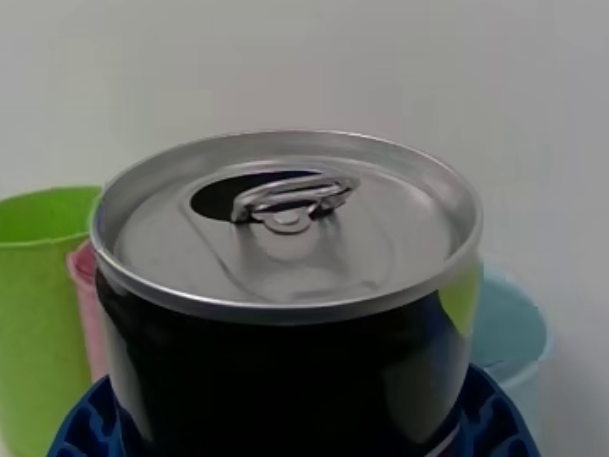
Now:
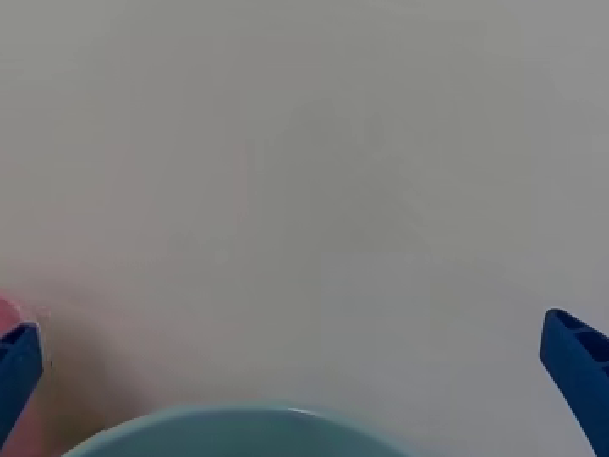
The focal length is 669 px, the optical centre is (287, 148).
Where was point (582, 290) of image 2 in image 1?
[592, 193]
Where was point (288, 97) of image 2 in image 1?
[435, 97]
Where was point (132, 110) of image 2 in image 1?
[345, 109]
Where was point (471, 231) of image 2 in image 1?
[532, 164]
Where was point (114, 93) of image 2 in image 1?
[334, 100]
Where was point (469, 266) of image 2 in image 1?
[532, 185]
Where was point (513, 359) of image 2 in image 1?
[557, 238]
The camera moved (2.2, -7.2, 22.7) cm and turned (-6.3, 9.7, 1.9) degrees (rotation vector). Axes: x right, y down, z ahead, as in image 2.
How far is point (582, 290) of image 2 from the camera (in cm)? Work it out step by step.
Same point in image 1: (592, 193)
Lens distortion: small
Corrected for the turn = (592, 193) rotated by (6.3, -9.7, -1.9) degrees = (464, 111)
Shift in y = 111 - 290 = -179 px
Pixels from centre = 111 - 148 = -37 px
Depth = (focal length * move down - pixels from centre * move ahead) / shift = (669 * (-7.2) - (-37) * 22.7) / (-179) = (-4816.8 - (-839.9)) / (-179) = -3976.9 / (-179) = 22.2 cm
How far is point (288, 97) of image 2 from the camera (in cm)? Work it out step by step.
Same point in image 1: (435, 97)
Lens distortion: small
Corrected for the turn = (435, 97) rotated by (6.3, -9.7, -1.9) degrees = (318, 21)
Shift in y = 21 - 97 = -76 px
Pixels from centre = 21 - 148 = -127 px
Depth = (focal length * move down - pixels from centre * move ahead) / shift = (669 * (-7.2) - (-127) * 22.7) / (-76) = (-4816.8 - (-2882.9)) / (-76) = -1933.9 / (-76) = 25.4 cm
